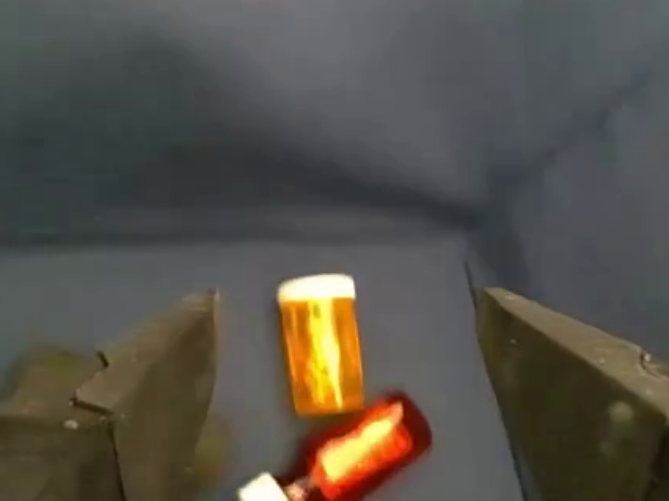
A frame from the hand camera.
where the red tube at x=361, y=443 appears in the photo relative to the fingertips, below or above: below
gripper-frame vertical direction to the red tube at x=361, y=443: down
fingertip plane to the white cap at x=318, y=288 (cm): 17.2
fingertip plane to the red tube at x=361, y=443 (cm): 11.7
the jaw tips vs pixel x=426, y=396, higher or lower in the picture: higher
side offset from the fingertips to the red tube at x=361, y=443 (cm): right by 2.4
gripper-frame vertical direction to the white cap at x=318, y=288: down
